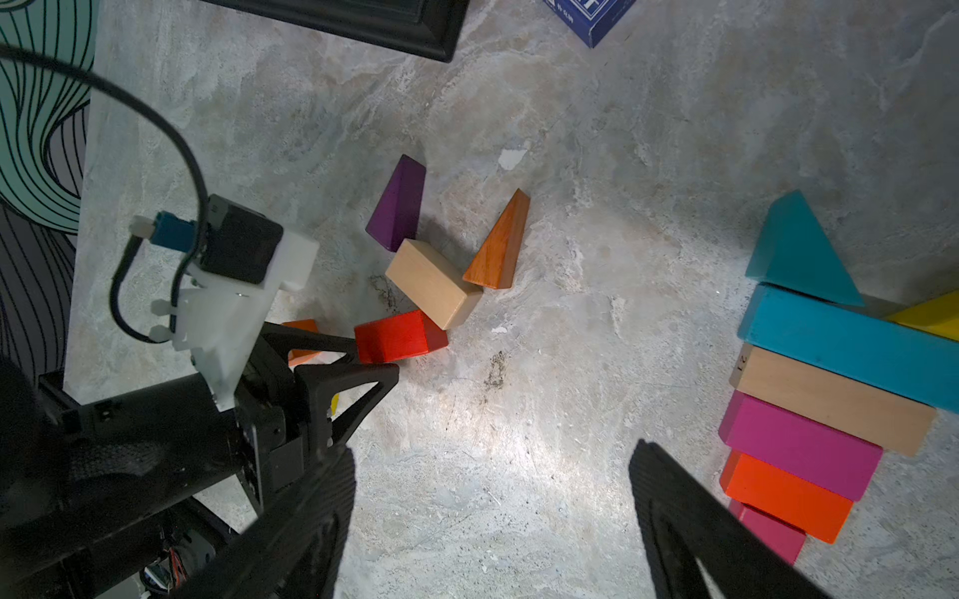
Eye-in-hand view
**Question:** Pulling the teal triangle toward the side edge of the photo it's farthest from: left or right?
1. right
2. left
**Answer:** 2

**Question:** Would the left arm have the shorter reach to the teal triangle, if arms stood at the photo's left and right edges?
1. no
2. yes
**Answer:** 1

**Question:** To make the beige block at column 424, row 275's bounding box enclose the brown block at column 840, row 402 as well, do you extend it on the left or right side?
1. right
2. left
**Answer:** 1

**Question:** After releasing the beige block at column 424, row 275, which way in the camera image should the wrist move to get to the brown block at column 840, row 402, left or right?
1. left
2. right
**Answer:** 2

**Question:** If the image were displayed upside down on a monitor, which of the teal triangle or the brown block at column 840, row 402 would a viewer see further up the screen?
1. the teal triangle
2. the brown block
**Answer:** 2

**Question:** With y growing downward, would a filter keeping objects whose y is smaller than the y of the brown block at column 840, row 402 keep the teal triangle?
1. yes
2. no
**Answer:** 1

